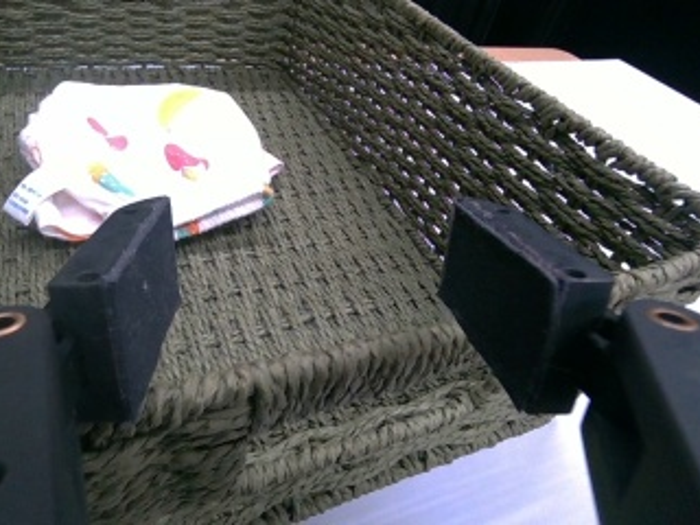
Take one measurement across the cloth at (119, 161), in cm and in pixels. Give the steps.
Physical size: about 14.7 cm
Endpoints: (28, 160), (281, 165)
Apparent size = sqrt((281 - 28)^2 + (165 - 160)^2) = 253 px
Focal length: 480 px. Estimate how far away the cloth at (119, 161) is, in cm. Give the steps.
Distance from the camera = focal length * physical size / apparent size = 480 * 14.7 / 253 = 27.9 cm
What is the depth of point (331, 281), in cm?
26.7
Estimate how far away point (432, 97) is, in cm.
27.1
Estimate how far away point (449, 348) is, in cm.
9.9
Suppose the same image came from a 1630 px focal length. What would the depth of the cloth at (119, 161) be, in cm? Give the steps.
Distance from the camera = focal length * physical size / apparent size = 1630 * 14.7 / 253 = 94.7 cm
